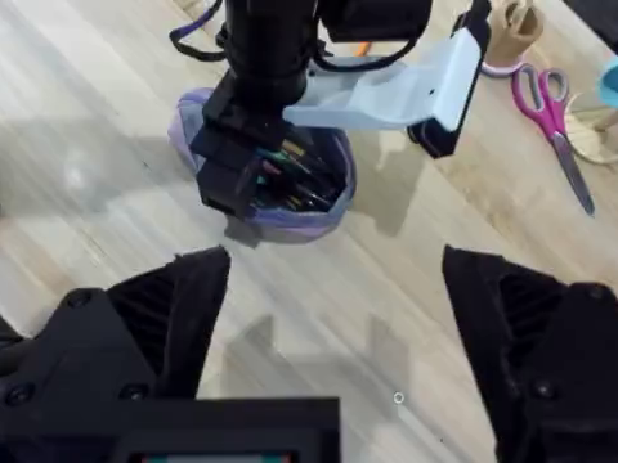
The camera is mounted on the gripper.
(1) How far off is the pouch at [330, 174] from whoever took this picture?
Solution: I'd estimate 51.1 centimetres.
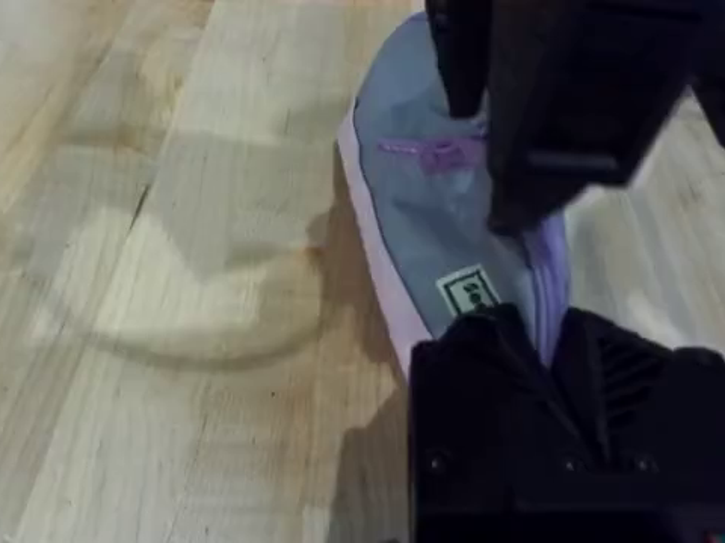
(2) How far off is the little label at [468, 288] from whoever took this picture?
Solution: I'd estimate 21.2 centimetres.
